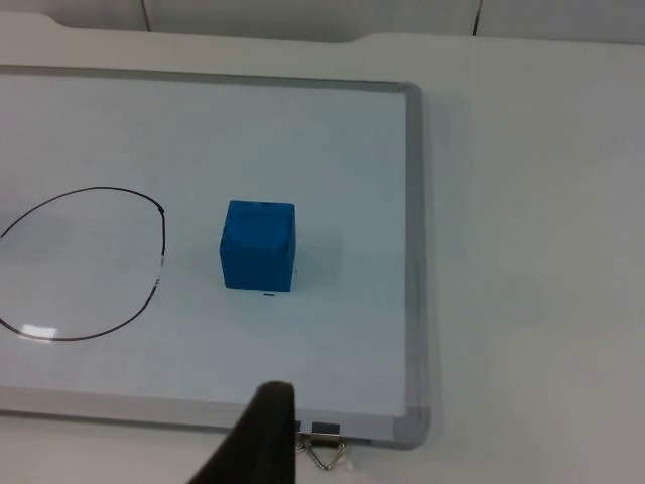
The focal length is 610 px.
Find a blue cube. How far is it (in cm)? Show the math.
Pixel: (258, 236)
Opposite edges: (255, 290), (260, 202)
Size in pixels = √((260 - 255)² + (290 - 202)²) = 88 px
True size ≈ 6.6 cm
Distance = focal length · true size / size in pixels = 610 · 6.6 / 88 = 45.8 cm
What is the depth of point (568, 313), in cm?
45.7
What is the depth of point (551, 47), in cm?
67.7
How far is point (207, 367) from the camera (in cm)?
42.7
